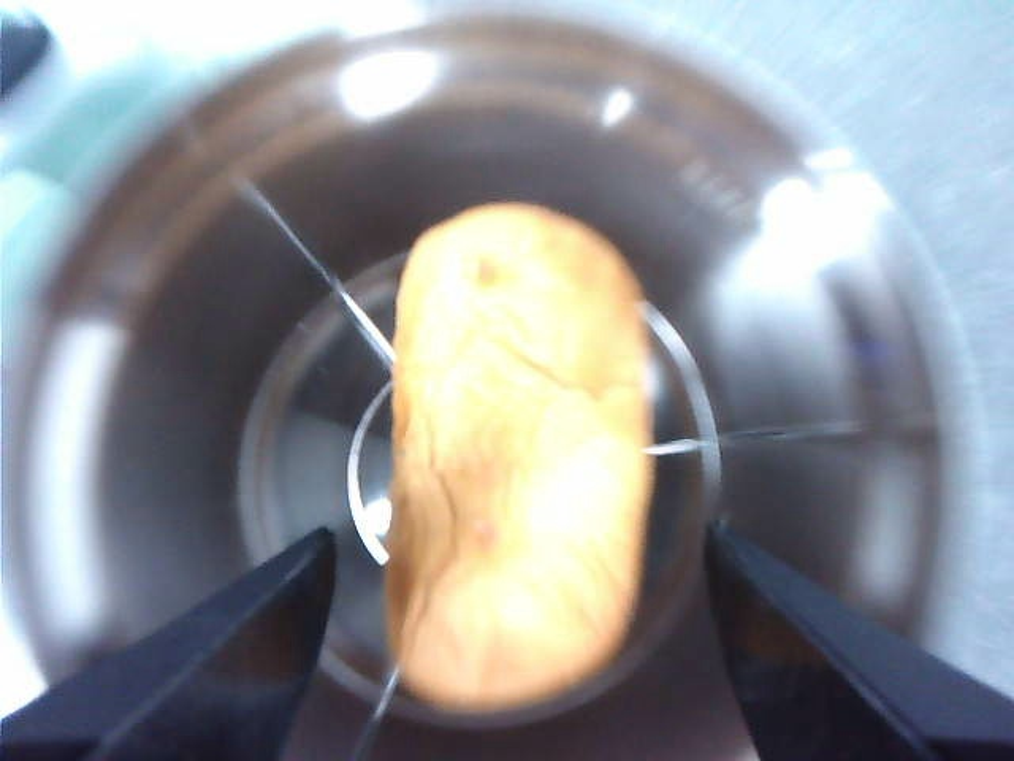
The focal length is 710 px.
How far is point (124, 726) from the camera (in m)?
0.069
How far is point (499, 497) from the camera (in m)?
0.119
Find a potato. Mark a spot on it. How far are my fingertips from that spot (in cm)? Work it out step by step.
Where the fingertips would meet: pixel (525, 549), depth ≈ 12.3 cm
Potato: pixel (523, 484), depth ≈ 12.0 cm
Forward = object depth − fingertip depth = 12.0 − 12.3 = -0.3 cm
Right of the fingertips ≈ 0.0 cm
Down from the fingertips ≈ -1.2 cm
Straight-line distance = √(forward² + right² + down²) = √((-0.3)² + 0.0² + (-1.2)²) = 1.2 cm
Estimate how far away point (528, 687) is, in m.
0.123
